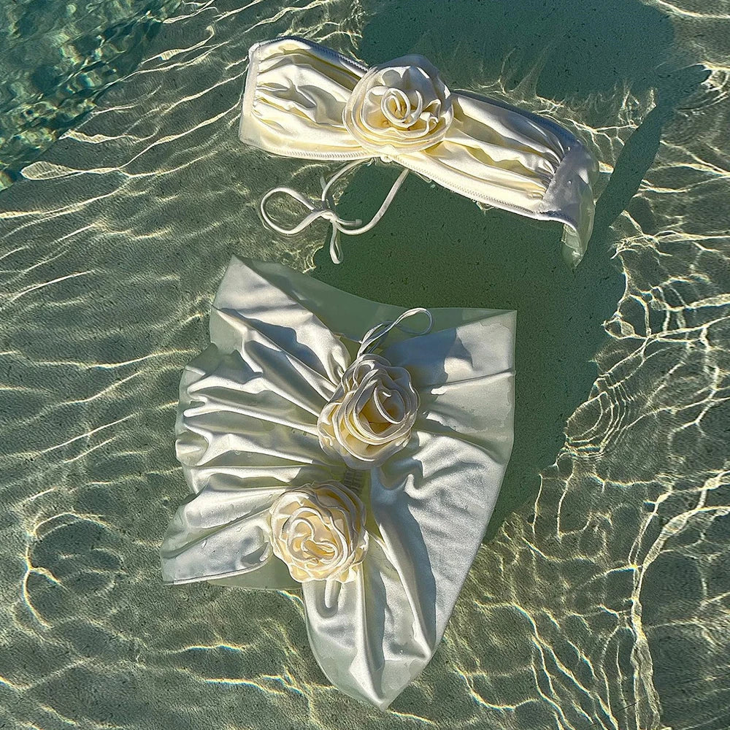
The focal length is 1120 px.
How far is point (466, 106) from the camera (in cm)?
129.5
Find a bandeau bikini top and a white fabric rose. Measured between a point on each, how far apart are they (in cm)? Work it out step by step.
Bandeau bikini top: at (412, 136), depth ≈ 126.7 cm
White fabric rose: at (369, 414), depth ≈ 119.7 cm
Offset across the image ≈ 31.5 cm
Depth offset = 126.7 - 119.7 = 7.0 cm
Distance = sqrt(offset across the image^2 + depth offset^2) = sqrt(31.5^2 + 7.0^2) = 32.3 cm
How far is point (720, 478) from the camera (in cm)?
137.8
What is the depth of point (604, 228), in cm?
143.5
